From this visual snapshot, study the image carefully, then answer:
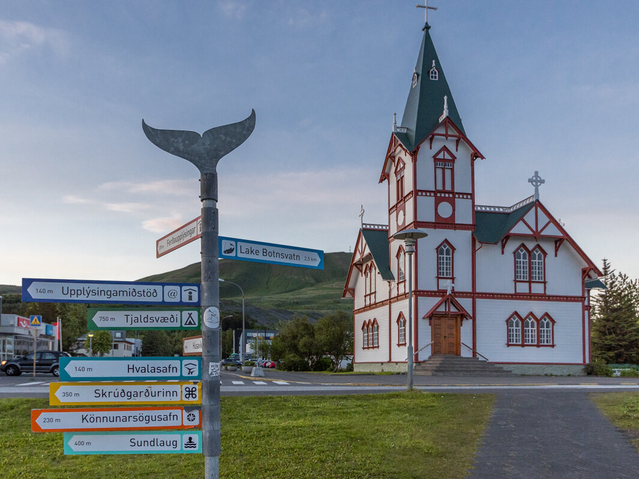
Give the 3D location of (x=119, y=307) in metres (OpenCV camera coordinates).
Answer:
(-2.08, 0.71, 6.81)

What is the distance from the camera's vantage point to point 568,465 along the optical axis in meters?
10.0

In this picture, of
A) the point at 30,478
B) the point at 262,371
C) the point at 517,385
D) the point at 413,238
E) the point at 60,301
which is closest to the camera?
the point at 60,301

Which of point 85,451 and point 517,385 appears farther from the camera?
point 517,385

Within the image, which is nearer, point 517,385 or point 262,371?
point 517,385

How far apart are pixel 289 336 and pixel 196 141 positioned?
53.6 meters

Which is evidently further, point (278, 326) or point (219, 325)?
point (278, 326)

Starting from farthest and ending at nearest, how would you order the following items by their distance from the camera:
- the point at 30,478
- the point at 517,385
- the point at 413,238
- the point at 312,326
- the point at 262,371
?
the point at 312,326, the point at 262,371, the point at 517,385, the point at 413,238, the point at 30,478

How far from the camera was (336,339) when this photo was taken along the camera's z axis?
5916 centimetres

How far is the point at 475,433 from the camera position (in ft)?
39.7

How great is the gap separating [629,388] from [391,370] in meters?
19.5

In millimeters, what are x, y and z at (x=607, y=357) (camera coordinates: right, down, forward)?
(29720, 12206, 67623)

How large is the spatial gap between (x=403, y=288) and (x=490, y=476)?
30.5 meters

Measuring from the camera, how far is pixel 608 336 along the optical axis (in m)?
68.8

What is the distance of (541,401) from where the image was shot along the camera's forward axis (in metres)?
16.1

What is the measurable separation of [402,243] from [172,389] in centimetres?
3487

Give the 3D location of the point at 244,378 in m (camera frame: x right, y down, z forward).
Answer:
(-3.81, 7.00, 33.02)

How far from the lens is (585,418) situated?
13711mm

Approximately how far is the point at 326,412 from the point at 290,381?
14408 millimetres

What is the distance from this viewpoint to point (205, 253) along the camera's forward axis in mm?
6452

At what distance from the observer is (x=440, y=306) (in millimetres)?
38405

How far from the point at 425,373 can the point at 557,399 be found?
2027 cm

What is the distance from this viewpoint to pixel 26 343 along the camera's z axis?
63882 millimetres
